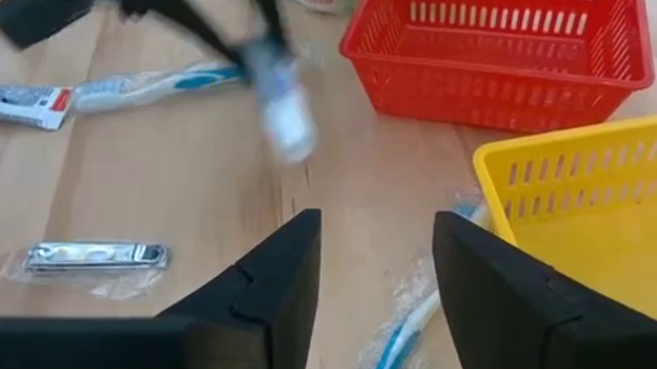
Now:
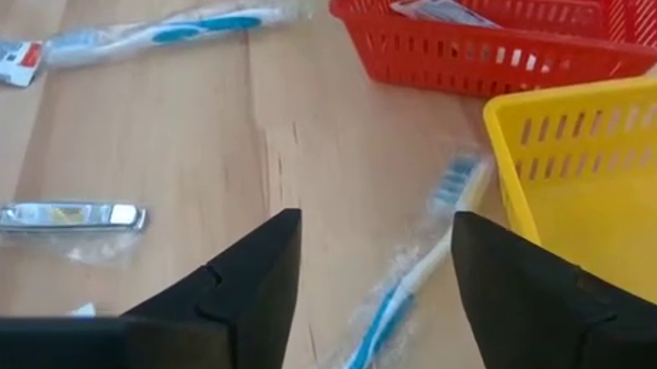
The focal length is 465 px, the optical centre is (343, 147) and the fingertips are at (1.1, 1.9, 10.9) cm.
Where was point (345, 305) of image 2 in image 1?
[354, 342]
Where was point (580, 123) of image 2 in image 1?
[561, 164]
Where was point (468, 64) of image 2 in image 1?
[463, 97]
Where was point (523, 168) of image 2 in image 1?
[512, 207]
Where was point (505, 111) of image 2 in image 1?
[492, 158]
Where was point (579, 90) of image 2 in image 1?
[560, 135]
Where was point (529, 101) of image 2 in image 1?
[514, 147]
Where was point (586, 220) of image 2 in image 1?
[571, 255]
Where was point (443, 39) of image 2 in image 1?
[441, 74]
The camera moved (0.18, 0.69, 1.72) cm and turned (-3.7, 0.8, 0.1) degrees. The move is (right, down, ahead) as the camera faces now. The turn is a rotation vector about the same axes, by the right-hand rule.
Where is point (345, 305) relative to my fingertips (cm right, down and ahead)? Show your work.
Match in image 1: (354, 342)
Lens distortion: small
With the camera's turn undone = (354, 342) rotated by (3.7, -0.8, -0.1) degrees = (348, 308)
Shift in x = 348 - 345 = 3 px, too small to triangulate
Depth ≈ 19.6 cm
Right of the camera = (x - centre x) × depth / focal length = (345 - 343) × 19.6 / 465 = 0.1 cm
Down from the camera = (y - centre y) × depth / focal length = (305 - 147) × 19.6 / 465 = 6.7 cm
Offset = (right, down, depth) - fingertips = (0.1, 6.7, 19.6) - (1.1, 1.9, 10.9) = (-1.0, 4.8, 8.7) cm
If I closed now, would that point be between the fingertips? no
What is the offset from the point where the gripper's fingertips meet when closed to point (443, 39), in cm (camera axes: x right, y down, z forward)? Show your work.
Match in image 1: (441, 74)
Lens distortion: small
With the camera's turn undone = (441, 74) rotated by (3.7, -0.8, -0.1) degrees = (435, 43)
Shift in x = 435 - 443 = -8 px, too small to triangulate
Depth ≈ 21.9 cm
Right of the camera = (x - centre x) × depth / focal length = (443 - 343) × 21.9 / 465 = 4.7 cm
Down from the camera = (y - centre y) × depth / focal length = (39 - 147) × 21.9 / 465 = -5.1 cm
Offset = (right, down, depth) - fingertips = (4.7, -5.1, 21.9) - (1.1, 1.9, 10.9) = (3.6, -7.0, 11.0) cm
If I closed now, would that point be between the fingertips? no
